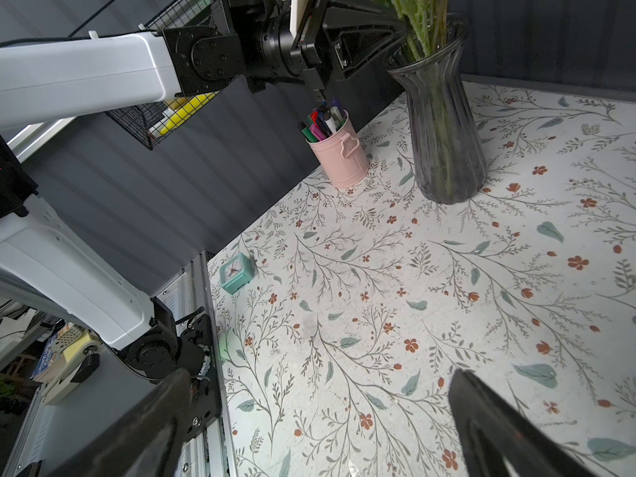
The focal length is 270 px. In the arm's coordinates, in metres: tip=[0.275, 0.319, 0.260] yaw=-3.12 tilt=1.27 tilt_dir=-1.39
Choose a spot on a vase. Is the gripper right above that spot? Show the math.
Vase: pixel (448, 158)
Spot straight below the gripper: (443, 466)
Offset right in the image ≈ 0.107 m
Offset up in the image ≈ 0.295 m
Image right, in the arm's axes = (cos(yaw), sin(yaw)) = (cos(-3.12), sin(-3.12)) = (-1.000, -0.022)
Image up, in the arm's axes = (-sin(yaw), cos(yaw)) = (0.022, -1.000)
Move = offset right · image right + offset up · image up = 0.107 · (-1.000, -0.022) + 0.295 · (0.022, -1.000) = (-0.101, -0.297) m
Goal = tip + move = (0.275, 0.319) + (-0.101, -0.297) = (0.174, 0.022) m
Length of the move = √((-0.101)² + (-0.297)²) = 0.314 m
Lined up (within 0.02 m)? 0.314 ≥ 0.02, so no
